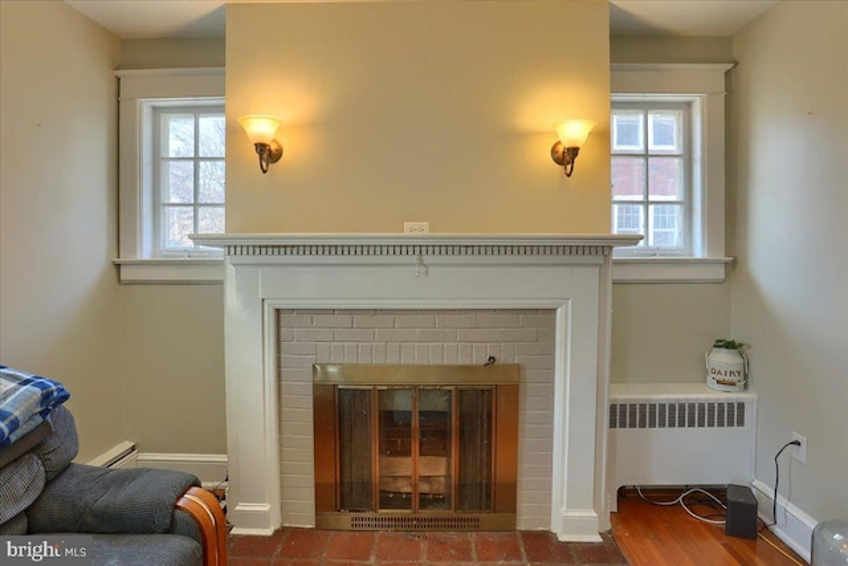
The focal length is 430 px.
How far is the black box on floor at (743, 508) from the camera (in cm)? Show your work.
Edges: (741, 485), (741, 538)
True span ≈ 23.2 cm
Apparent span = 538 - 485 = 53 px
Distance = focal length * true span / apparent span = 430 * 23.2 / 53 = 188.2 cm
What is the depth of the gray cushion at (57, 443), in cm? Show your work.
Edges: (72, 414), (45, 479)
True span ≈ 22.6 cm
Apparent span = sqrt((72 - 45)^2 + (479 - 414)^2) = 70 px
Distance = focal length * true span / apparent span = 430 * 22.6 / 70 = 138.8 cm
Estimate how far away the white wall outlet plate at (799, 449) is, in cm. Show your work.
Edges: (799, 433), (799, 462)
True span ≈ 12.0 cm
Apparent span = 462 - 433 = 29 px
Distance = focal length * true span / apparent span = 430 * 12.0 / 29 = 177.9 cm
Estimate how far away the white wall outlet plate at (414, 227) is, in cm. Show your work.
Edges: (403, 227), (429, 227)
True span ≈ 11.5 cm
Apparent span = 429 - 403 = 26 px
Distance = focal length * true span / apparent span = 430 * 11.5 / 26 = 190.2 cm
